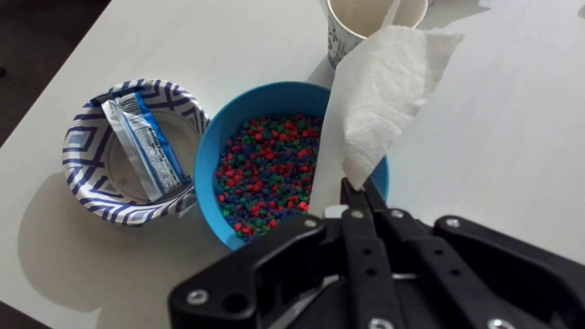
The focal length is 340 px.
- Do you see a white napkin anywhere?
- Yes.
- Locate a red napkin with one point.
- I can't tell, because I don't see any red napkin.
